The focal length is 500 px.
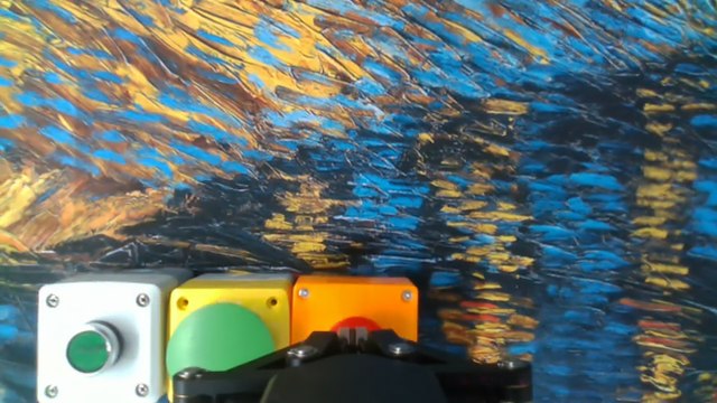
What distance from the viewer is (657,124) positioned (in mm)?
389

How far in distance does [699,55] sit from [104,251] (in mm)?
471

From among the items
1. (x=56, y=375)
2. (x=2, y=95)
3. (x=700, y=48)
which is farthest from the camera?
(x=700, y=48)

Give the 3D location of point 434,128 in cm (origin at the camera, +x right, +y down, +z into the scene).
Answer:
(5.4, -5.2, 37.9)

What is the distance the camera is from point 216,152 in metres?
0.371

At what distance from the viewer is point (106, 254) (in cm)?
36.6

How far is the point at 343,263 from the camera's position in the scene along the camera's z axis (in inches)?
14.69

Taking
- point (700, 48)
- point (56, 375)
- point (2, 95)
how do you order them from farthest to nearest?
point (700, 48) > point (2, 95) > point (56, 375)

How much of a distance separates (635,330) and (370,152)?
0.242 m

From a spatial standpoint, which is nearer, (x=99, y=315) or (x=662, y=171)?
(x=99, y=315)

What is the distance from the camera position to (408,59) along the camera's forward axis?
1.245ft

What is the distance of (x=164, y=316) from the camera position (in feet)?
0.993

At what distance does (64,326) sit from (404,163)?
24.2 cm

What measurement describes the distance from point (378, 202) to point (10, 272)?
0.880 ft

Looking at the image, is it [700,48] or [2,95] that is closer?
[2,95]

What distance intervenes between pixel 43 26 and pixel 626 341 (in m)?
0.490

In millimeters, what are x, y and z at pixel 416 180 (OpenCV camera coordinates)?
(40, -12, 378)

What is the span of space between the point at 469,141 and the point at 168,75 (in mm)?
227

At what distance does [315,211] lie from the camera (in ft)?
1.225

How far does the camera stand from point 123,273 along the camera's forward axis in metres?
0.321

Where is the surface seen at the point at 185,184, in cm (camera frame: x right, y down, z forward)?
(-12.9, -1.0, 37.0)

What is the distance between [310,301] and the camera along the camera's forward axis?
309mm
